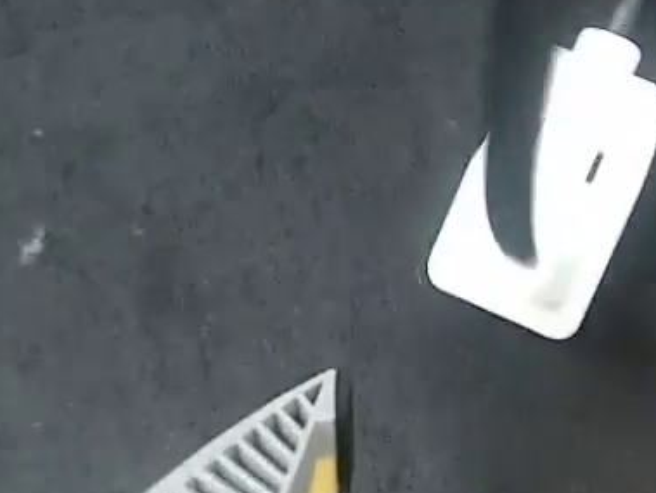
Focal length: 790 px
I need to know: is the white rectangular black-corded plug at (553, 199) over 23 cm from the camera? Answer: nope
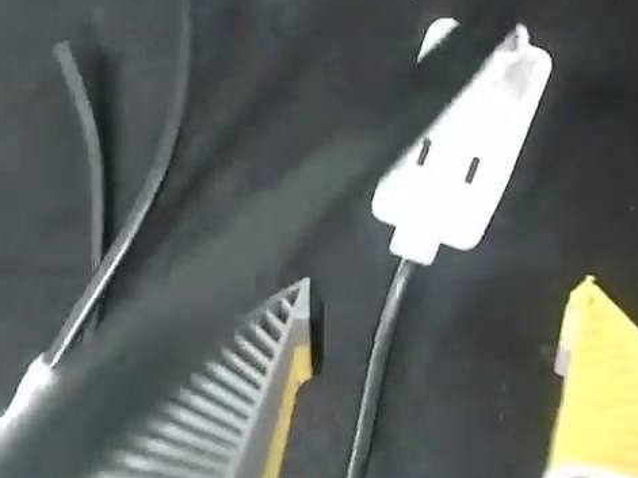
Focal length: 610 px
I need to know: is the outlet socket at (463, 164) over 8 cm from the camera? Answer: yep
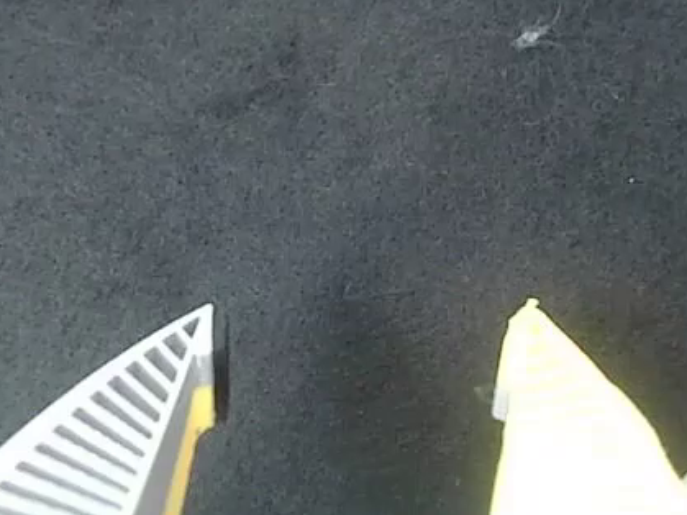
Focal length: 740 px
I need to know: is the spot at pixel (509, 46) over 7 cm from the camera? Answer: yep
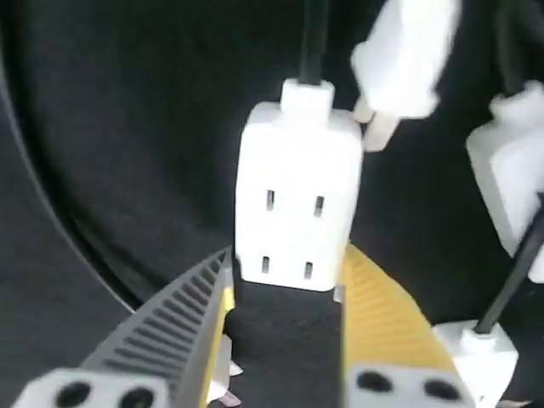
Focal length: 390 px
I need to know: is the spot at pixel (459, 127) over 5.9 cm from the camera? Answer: yep
